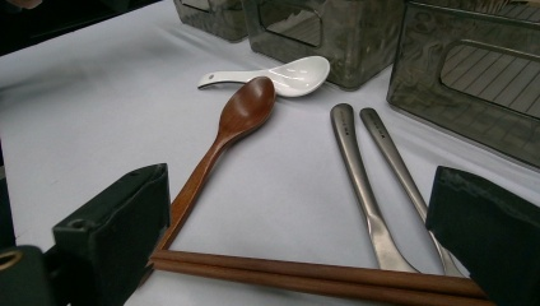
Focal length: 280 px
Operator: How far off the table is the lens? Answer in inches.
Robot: The camera is at 5.7 inches.
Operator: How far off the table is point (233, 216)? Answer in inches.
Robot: It's 0.0 inches up.
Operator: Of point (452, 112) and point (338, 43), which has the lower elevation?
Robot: It's point (452, 112).
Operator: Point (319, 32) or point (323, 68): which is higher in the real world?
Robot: It's point (319, 32).
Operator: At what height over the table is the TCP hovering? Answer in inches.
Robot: The drop is 2.2 inches.
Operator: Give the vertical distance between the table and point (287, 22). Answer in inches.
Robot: Its height is 1.8 inches.
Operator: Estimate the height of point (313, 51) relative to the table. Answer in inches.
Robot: Its height is 1.0 inches.
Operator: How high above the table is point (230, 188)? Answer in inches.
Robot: It's 0.0 inches up.
